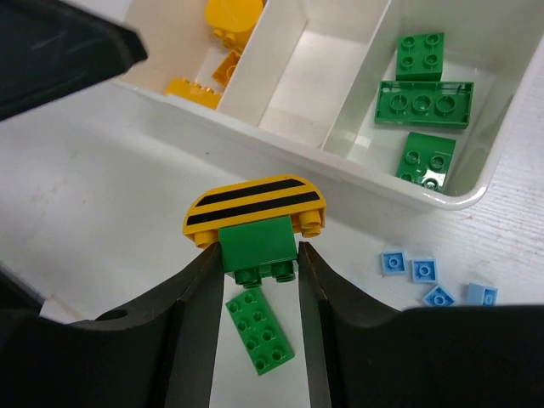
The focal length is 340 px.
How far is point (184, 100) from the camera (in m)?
0.223
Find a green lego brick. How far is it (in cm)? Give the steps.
Pixel: (269, 348)
Edge pixels: (241, 294), (277, 366)
Apparent size = √((277 - 241)² + (366 - 294)²) = 80 px
Real size ≈ 6.1 cm
Distance = focal length × real size / apparent size = 340 × 6.1 / 80 = 25.9 cm
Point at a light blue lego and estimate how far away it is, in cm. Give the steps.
Pixel: (393, 261)
Edge pixels: (392, 251), (394, 275)
Apparent size = √((394 - 392)² + (275 - 251)²) = 24 px
Real size ≈ 1.7 cm
Distance = focal length × real size / apparent size = 340 × 1.7 / 24 = 24.1 cm
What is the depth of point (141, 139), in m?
0.357
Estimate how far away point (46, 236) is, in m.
0.386
